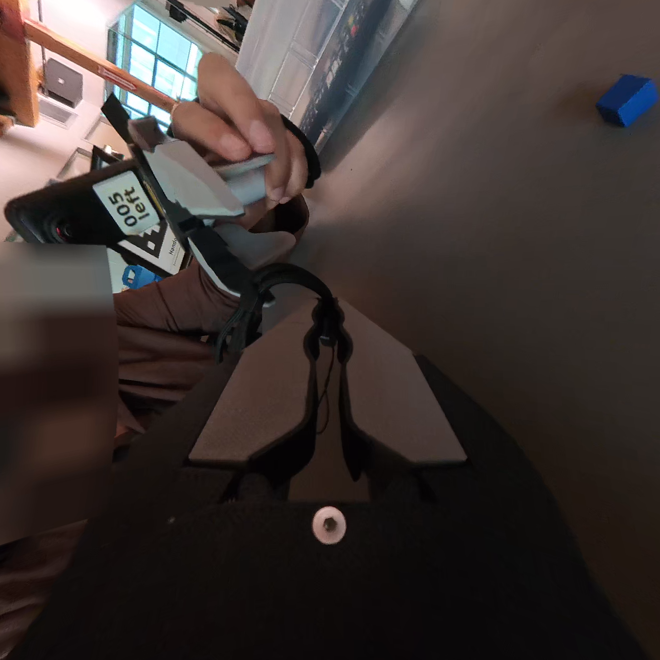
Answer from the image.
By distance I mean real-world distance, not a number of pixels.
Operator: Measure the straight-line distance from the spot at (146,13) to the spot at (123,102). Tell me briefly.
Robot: approx 140.6 centimeters
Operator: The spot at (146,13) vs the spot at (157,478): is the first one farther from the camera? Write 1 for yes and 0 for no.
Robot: 1
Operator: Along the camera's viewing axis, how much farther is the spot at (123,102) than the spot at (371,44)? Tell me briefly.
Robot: Just about 462.3 centimeters.
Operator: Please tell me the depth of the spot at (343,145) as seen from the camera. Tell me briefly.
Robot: Roughly 29.8 centimeters from the viewpoint.
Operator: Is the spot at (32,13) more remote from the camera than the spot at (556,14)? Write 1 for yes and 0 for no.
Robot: 1
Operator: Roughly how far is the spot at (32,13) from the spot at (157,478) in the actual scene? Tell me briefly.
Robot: Somewhere around 667.6 centimeters.
